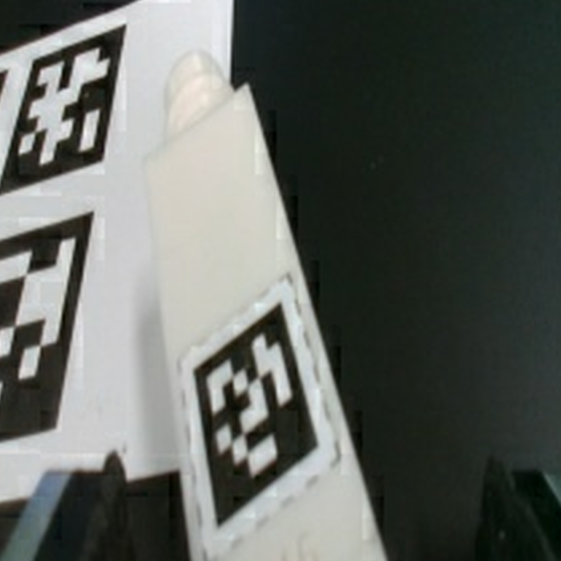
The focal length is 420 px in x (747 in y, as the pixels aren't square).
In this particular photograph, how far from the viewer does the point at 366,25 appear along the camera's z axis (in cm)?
15.7

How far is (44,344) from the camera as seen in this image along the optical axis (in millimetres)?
139

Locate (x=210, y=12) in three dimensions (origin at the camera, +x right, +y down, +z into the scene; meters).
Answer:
(-0.030, -0.064, 0.181)

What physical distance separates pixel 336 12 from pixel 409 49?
3.1 cm

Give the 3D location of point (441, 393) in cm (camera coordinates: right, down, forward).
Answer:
(4.0, 1.6, 10.6)

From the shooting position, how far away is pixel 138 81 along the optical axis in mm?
176

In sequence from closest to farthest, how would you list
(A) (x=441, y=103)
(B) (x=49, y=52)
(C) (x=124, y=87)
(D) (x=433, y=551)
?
(D) (x=433, y=551) < (A) (x=441, y=103) < (C) (x=124, y=87) < (B) (x=49, y=52)

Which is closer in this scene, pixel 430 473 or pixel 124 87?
pixel 430 473

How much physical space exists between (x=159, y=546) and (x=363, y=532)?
61 mm

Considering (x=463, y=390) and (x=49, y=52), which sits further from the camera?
(x=49, y=52)

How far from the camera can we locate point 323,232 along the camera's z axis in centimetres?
13.0

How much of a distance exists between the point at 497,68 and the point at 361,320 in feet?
0.223

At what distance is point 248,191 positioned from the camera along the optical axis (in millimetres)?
100

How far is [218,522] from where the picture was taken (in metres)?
0.075

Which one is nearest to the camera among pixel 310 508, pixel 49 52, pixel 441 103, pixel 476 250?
pixel 310 508

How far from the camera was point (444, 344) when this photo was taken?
110mm

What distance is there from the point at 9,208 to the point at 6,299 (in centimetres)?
2.7

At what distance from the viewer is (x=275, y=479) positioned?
0.246 feet

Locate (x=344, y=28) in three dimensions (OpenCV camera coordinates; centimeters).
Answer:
(2.4, -5.3, 15.9)

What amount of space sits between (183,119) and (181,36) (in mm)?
72

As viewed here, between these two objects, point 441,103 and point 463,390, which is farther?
point 441,103

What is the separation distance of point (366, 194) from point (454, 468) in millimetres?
53

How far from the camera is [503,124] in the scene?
129 millimetres
